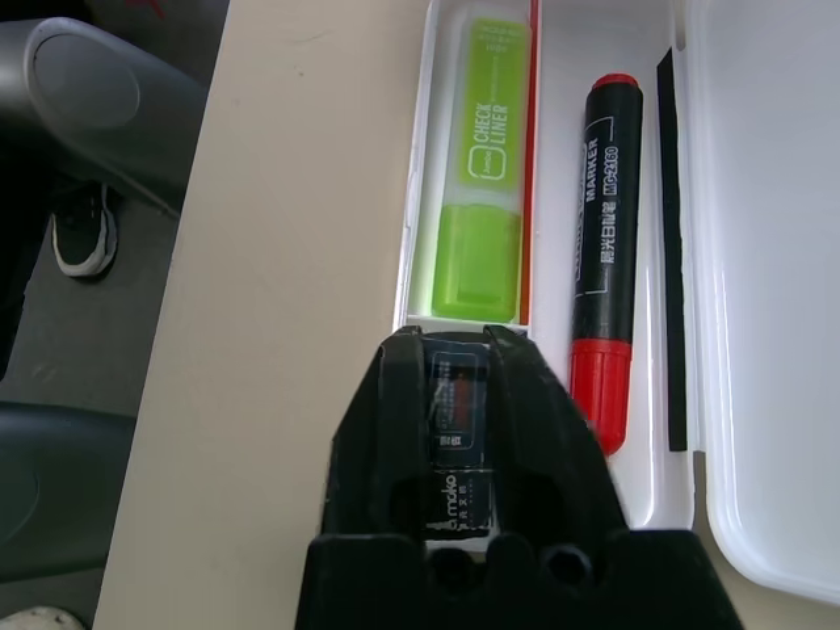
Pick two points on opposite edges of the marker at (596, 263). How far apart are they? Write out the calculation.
Real size: about 1.8 cm
Edges: (575, 262), (634, 265)
Size in pixels = sqrt((634 - 575)^2 + (265 - 262)^2) = 59 px
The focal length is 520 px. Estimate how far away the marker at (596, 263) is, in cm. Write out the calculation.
Depth = focal length * real size / size in pixels = 520 * 1.8 / 59 = 15.9 cm
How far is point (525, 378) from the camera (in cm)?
9.5
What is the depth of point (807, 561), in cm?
12.0
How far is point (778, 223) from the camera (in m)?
0.145
